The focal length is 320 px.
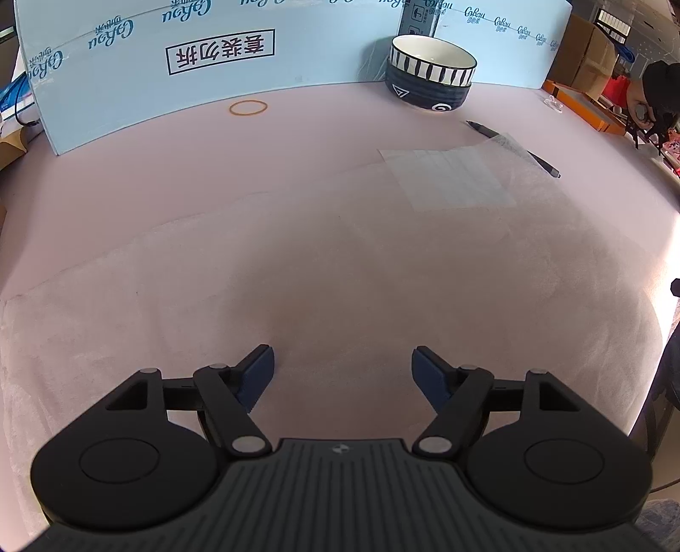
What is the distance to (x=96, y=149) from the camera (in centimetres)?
26.5

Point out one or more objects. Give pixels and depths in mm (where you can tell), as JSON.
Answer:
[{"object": "pink table", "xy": [298, 128], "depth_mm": 301}, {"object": "light blue boards", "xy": [170, 64], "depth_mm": 262}, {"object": "rubber band", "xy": [249, 107]}, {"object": "pen", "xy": [544, 164], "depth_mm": 322}, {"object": "shopping bag", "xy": [298, 263], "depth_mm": 202}]

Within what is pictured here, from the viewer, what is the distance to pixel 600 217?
29.3 cm

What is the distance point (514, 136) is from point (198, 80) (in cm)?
42.1

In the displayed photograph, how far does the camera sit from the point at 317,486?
0.158 ft

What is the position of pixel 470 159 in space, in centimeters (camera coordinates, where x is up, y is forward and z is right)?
(12.5, 30.6, 14.0)

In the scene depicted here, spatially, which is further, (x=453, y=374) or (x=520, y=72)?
(x=520, y=72)

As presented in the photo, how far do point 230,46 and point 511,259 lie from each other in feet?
1.209

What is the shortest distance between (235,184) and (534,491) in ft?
0.854

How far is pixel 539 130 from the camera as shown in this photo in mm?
411

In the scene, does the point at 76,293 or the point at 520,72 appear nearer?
the point at 76,293

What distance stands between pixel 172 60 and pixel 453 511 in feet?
1.360

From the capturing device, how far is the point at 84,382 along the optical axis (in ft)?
0.443

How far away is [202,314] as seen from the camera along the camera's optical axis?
173 millimetres

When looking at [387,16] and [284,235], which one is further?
[387,16]

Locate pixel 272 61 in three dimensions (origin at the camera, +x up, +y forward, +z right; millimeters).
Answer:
(264, 320, -84)

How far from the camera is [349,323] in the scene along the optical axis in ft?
0.595

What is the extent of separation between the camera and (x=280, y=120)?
308mm
